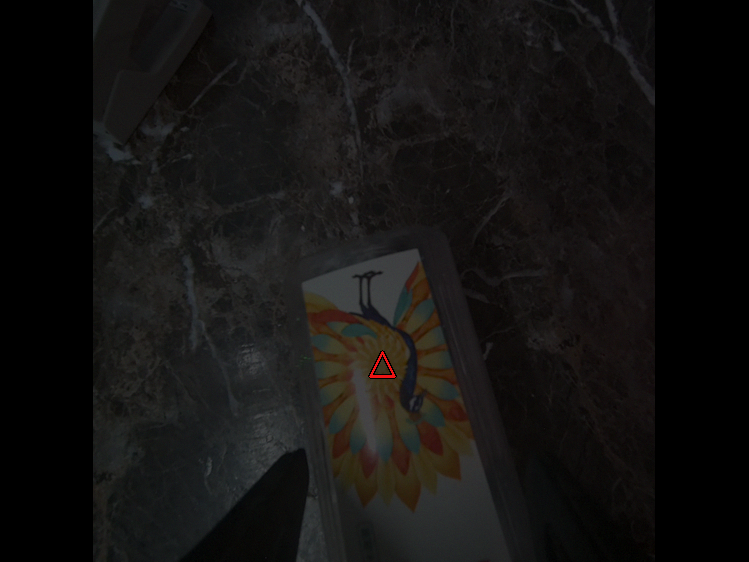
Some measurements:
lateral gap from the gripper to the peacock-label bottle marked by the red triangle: 0.9 centimetres left
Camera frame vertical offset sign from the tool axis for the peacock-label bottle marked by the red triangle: up
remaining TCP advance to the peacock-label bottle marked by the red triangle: 2.2 centimetres
